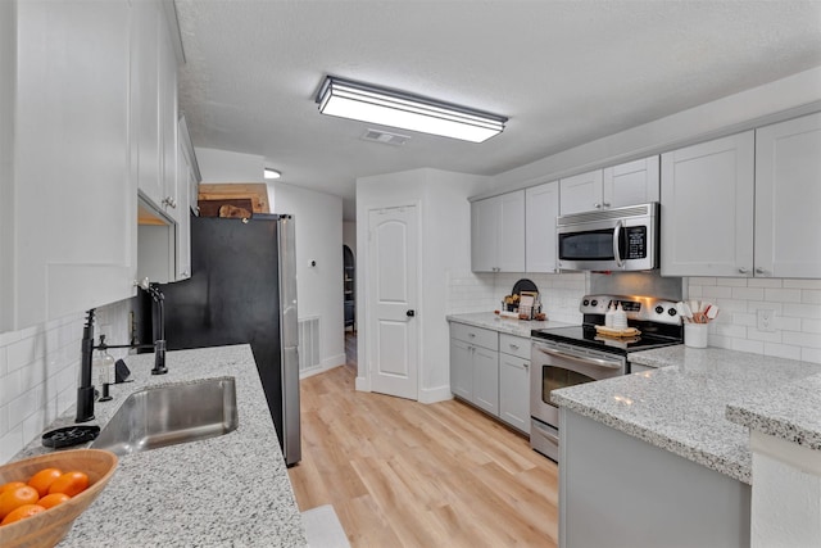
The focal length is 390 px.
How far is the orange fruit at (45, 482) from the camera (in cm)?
70.3
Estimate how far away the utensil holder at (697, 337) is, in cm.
230.9
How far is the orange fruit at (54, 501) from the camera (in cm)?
64.8
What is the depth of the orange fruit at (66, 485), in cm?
69.6
